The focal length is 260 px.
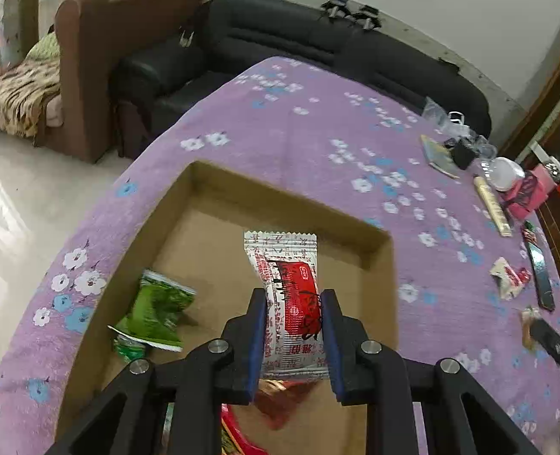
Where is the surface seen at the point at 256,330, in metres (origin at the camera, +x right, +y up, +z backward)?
(-0.008, -0.034, -0.083)

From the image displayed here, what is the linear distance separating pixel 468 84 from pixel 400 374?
1750 mm

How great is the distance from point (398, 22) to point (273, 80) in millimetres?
1289

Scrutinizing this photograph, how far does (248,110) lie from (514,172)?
1.930ft

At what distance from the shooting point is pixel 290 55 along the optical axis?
1.14 metres

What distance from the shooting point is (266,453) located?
12.1cm

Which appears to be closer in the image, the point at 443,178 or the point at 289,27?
the point at 443,178

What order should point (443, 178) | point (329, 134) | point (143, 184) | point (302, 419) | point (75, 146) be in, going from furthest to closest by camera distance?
point (75, 146) > point (443, 178) > point (329, 134) > point (143, 184) > point (302, 419)

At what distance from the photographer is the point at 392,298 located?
19.8cm

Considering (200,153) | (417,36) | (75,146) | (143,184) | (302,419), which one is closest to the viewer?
(302,419)

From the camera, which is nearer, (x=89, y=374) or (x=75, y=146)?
(x=89, y=374)

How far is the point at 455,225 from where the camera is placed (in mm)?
338

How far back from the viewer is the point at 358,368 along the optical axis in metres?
0.07

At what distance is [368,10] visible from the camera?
988mm

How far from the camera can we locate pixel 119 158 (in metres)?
1.18

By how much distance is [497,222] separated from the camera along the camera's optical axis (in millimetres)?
380

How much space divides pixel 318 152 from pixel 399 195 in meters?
0.13

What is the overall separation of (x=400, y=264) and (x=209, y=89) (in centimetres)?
114.4

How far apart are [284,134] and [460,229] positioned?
30.1 centimetres

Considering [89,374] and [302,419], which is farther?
[302,419]

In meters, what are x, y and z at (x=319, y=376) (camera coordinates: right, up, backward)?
(0.016, -0.064, -0.099)

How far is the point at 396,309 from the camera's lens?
7.40 inches

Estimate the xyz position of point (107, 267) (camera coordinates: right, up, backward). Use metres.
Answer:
(-0.137, -0.031, -0.174)
